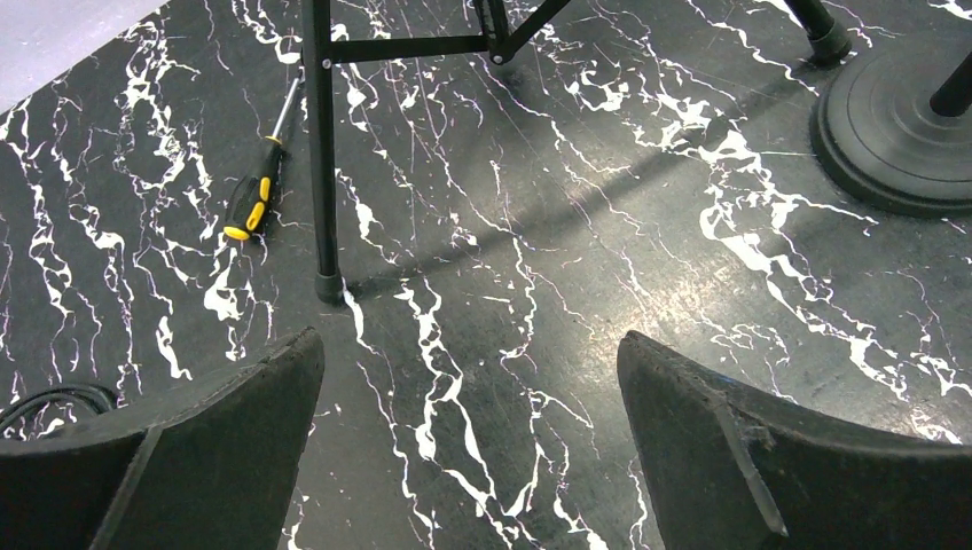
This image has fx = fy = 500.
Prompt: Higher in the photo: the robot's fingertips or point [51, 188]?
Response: Point [51, 188].

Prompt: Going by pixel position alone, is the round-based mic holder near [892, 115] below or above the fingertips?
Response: Above.

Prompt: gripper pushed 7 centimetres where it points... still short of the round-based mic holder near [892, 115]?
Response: Yes.

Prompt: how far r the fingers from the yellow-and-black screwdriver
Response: About 28.1 centimetres.

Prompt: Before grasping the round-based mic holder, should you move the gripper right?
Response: Yes.

